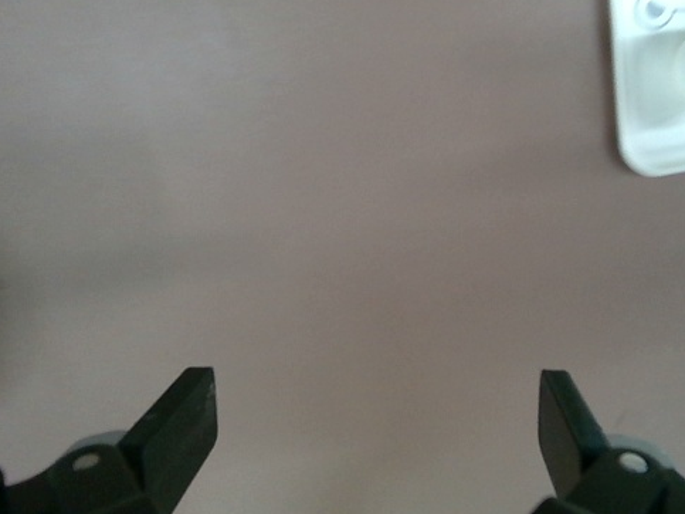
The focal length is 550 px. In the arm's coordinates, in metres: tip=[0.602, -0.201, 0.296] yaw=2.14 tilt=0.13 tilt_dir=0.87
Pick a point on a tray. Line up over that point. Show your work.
Tray: at (641, 93)
Going straight down, the gripper lands at: (384, 187)
Gap right in the picture ≈ 0.213 m
Gap up in the picture ≈ 0.073 m
Picture right, in the arm's axes = (cos(yaw), sin(yaw)) = (cos(2.14), sin(2.14)) = (-0.539, 0.842)
Picture up, in the arm's axes = (-sin(yaw), cos(yaw)) = (-0.842, -0.539)
Move = gap right × picture right + gap up × picture up = 0.213 × (-0.539, 0.842) + 0.073 × (-0.842, -0.539) = (-0.176, 0.140) m
Goal = tip + move = (0.602, -0.201) + (-0.176, 0.140) = (0.426, -0.061) m
Length of the move = √((-0.176)² + 0.140²) = 0.225 m
Lined up before the move (within 0.02 m)? 0.225 ≥ 0.02, so no
